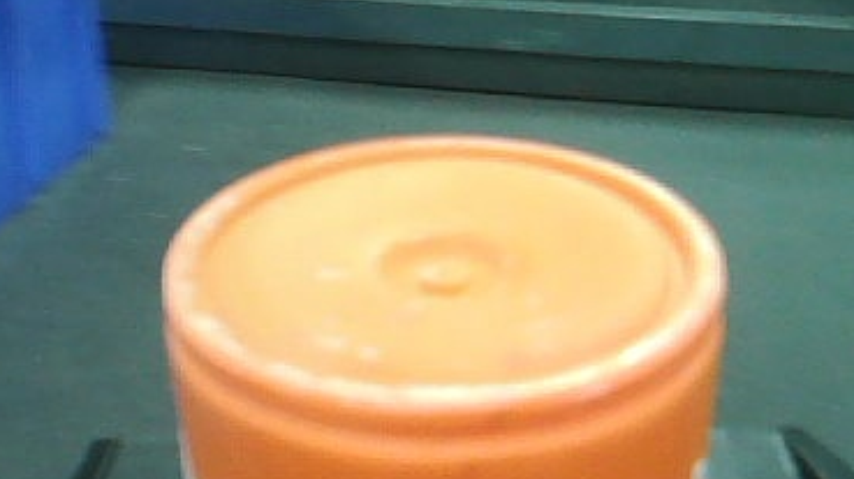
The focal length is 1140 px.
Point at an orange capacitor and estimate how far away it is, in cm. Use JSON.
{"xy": [443, 445], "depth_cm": 7.8}
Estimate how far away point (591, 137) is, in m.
0.92
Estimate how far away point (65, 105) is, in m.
0.84
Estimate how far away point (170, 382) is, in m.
0.62
